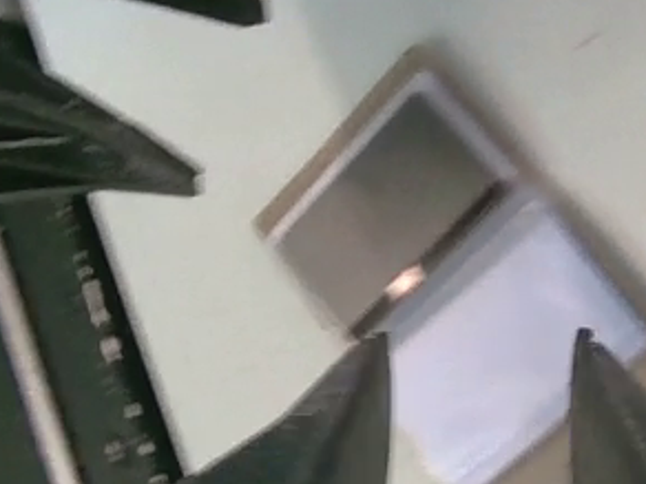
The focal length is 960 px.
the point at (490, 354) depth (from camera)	0.34 m
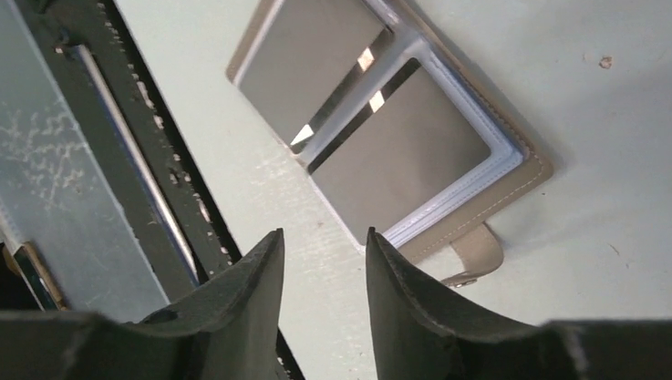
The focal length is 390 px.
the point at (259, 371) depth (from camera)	0.09 m
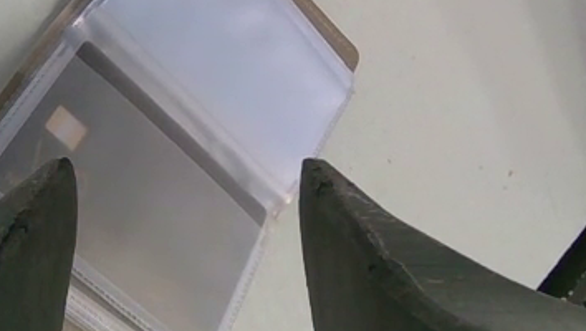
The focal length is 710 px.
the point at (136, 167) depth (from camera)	0.21 m
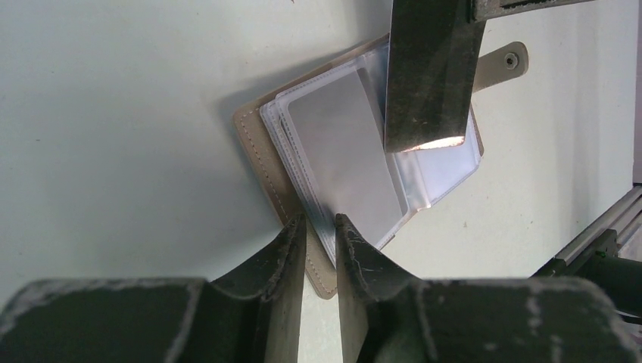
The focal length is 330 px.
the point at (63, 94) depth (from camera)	0.10 m
